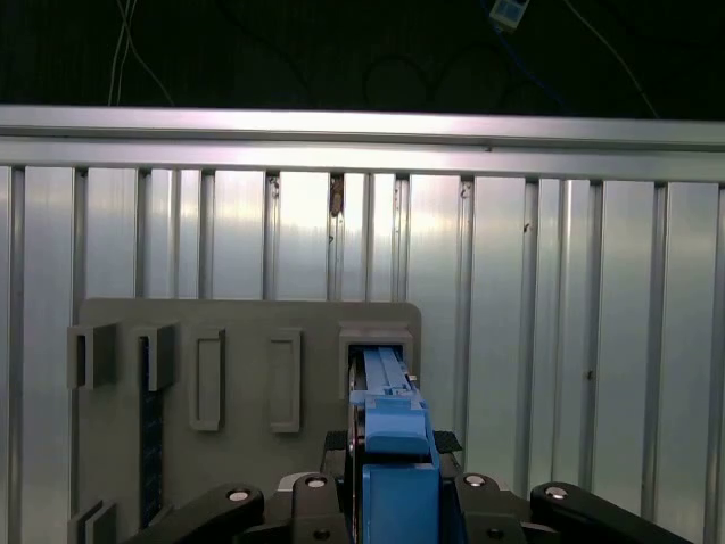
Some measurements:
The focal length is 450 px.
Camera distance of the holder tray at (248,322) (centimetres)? 27.1 cm.
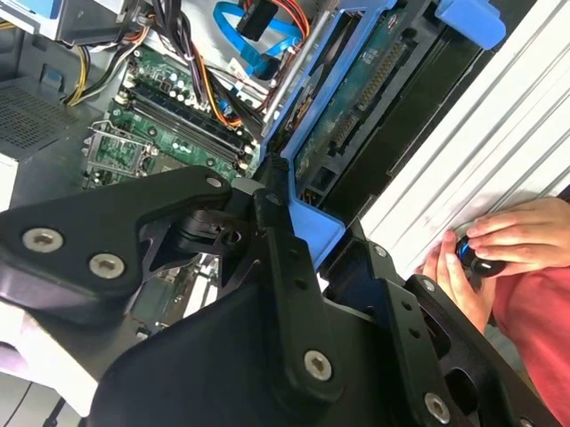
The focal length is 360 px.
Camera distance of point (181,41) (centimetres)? 31.2 cm.
